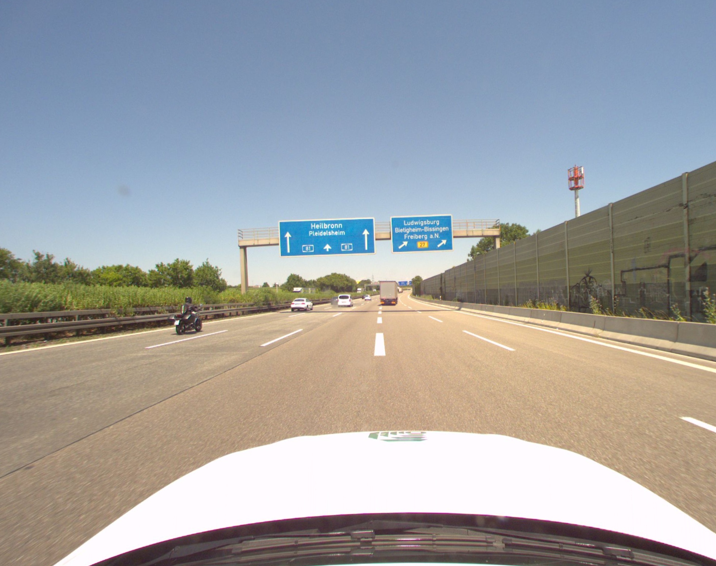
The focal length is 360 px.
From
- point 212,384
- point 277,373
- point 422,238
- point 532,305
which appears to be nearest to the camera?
point 212,384

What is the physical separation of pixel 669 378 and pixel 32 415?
9885 mm

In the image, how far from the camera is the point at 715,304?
8.53 metres

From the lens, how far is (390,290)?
185 feet

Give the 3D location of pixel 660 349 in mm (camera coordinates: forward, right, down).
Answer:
(9289, 8667, 1867)

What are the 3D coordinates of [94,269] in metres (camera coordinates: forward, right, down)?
(50.09, -33.79, -1.67)

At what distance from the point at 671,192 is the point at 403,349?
10.9m

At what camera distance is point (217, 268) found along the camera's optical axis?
76.1m

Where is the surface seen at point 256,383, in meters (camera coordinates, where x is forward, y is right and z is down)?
(6.58, -1.79, 1.79)

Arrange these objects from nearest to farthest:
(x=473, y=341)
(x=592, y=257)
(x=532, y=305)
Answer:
1. (x=473, y=341)
2. (x=592, y=257)
3. (x=532, y=305)

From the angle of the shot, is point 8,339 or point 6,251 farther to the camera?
point 6,251

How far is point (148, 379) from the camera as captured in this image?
23.2ft

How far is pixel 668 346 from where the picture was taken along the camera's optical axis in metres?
9.05

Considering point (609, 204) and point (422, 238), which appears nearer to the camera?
point (609, 204)

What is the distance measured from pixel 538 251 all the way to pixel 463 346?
15449 mm

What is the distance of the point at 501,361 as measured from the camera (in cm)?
790

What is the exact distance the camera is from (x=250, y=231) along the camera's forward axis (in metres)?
36.8

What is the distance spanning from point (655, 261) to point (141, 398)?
1601cm

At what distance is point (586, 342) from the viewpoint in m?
11.0

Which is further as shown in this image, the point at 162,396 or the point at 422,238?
the point at 422,238

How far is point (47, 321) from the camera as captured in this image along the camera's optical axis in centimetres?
1600

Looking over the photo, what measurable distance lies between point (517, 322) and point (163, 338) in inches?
687

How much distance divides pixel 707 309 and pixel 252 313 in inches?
1220
